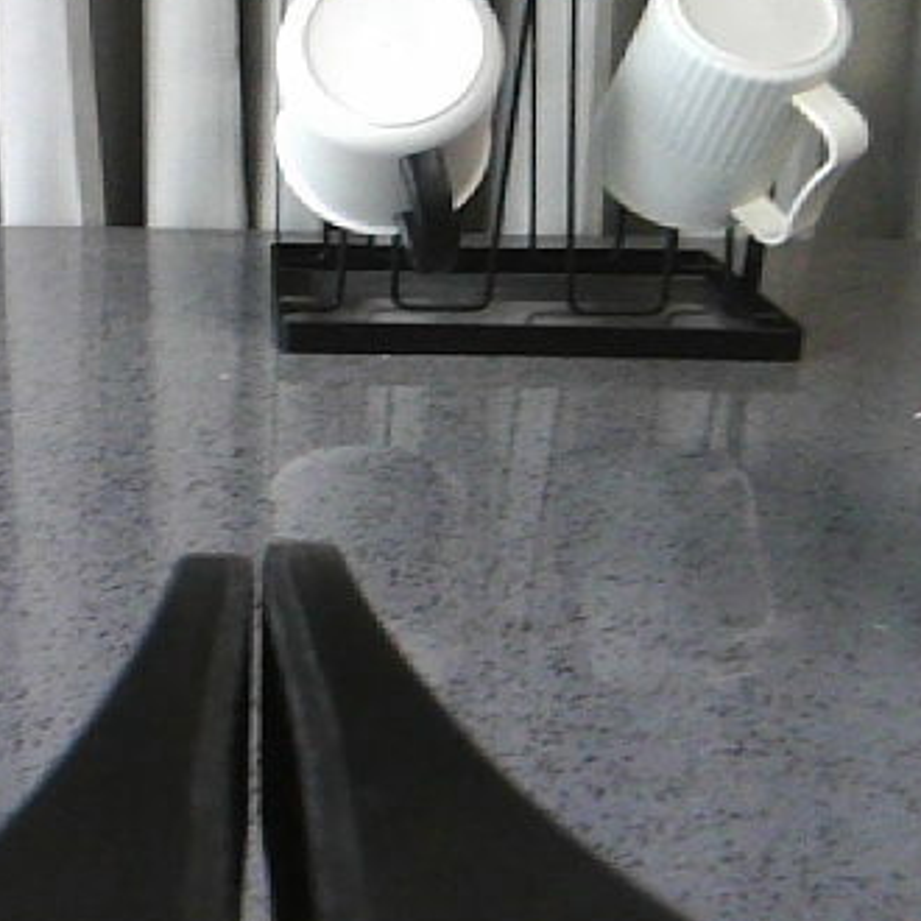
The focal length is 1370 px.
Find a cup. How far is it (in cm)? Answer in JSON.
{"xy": [740, 37], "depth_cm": 51.9}
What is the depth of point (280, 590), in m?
0.103
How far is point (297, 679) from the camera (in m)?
0.091
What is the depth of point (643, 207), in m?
0.574
